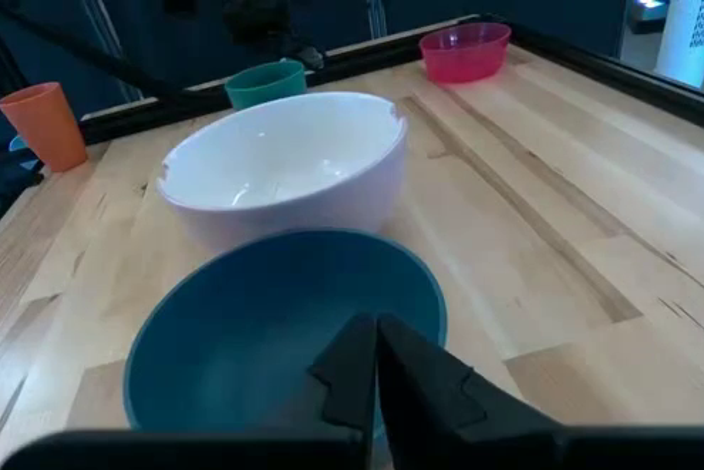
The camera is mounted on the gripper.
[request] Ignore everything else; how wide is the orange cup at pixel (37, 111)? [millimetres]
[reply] 68
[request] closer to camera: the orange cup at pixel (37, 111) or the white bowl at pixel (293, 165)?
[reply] white bowl
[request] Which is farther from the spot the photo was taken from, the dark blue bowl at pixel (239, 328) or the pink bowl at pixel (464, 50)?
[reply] pink bowl
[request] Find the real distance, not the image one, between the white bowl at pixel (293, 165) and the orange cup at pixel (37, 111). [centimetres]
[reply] 40.0
